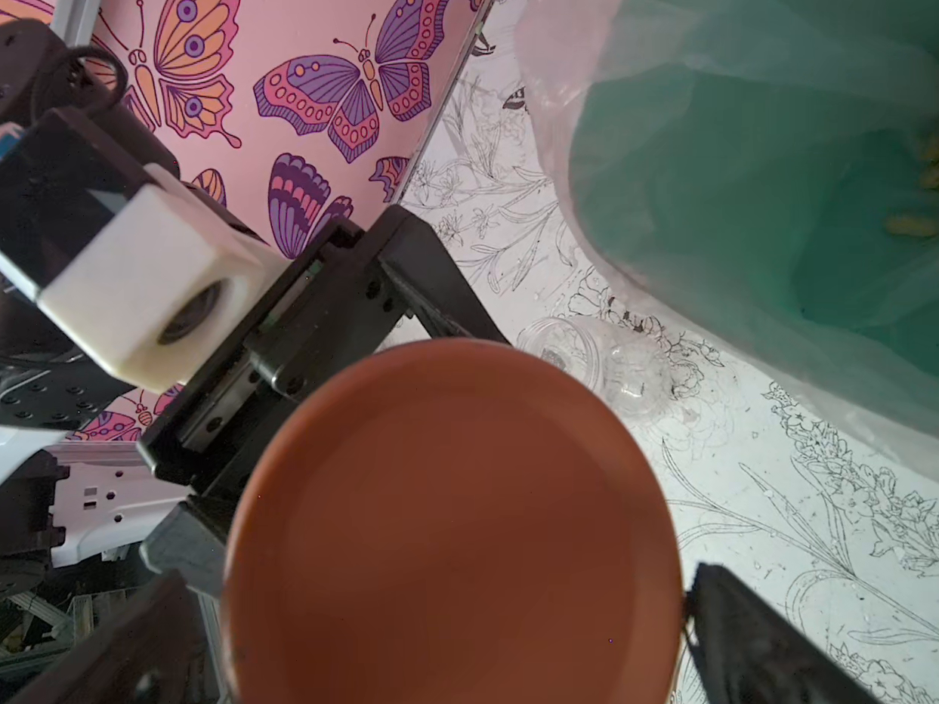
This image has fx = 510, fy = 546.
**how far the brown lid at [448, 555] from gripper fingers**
1.4 centimetres

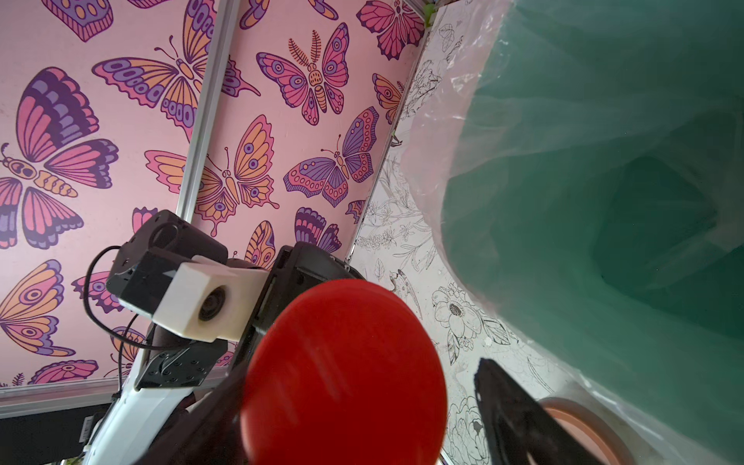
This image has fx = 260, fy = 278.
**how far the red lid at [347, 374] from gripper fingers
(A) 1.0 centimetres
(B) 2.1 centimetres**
B

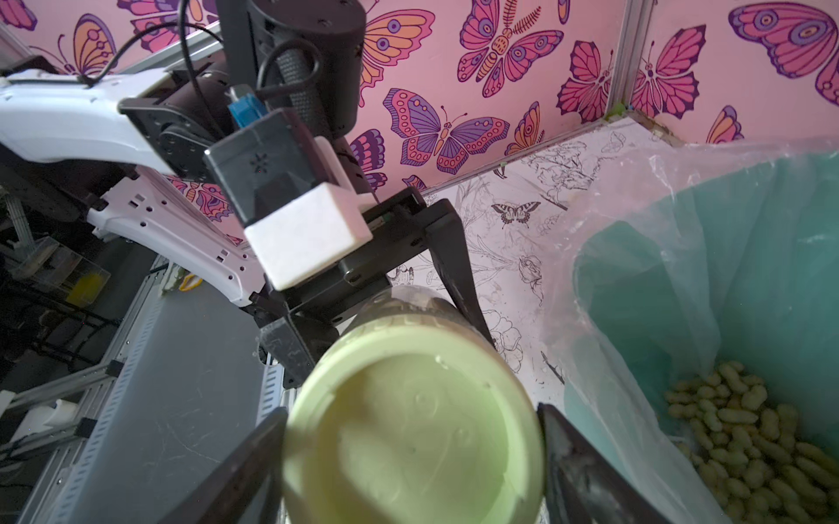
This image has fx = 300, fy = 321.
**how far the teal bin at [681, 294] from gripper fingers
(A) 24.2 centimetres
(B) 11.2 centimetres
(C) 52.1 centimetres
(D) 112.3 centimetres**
A

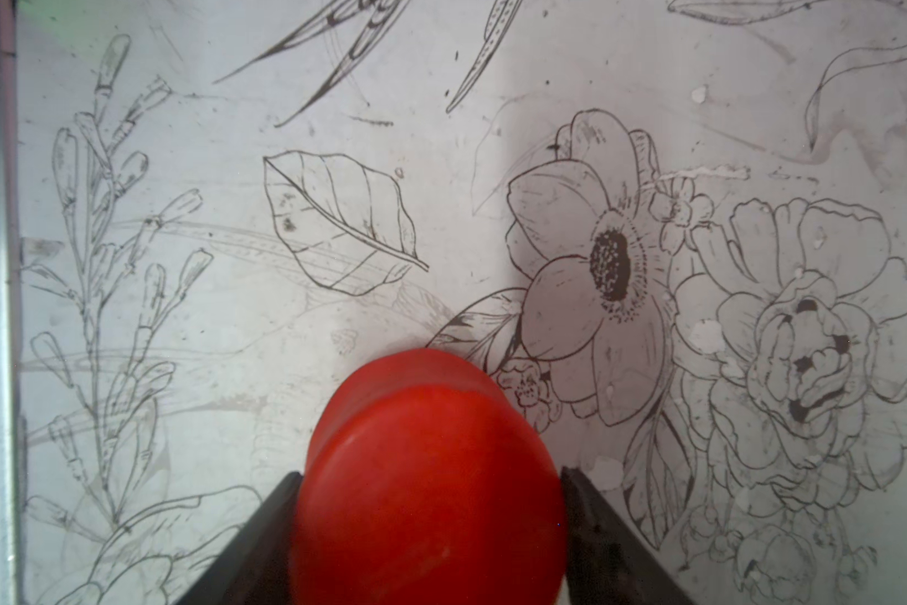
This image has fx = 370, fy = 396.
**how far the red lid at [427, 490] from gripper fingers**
1.7 centimetres

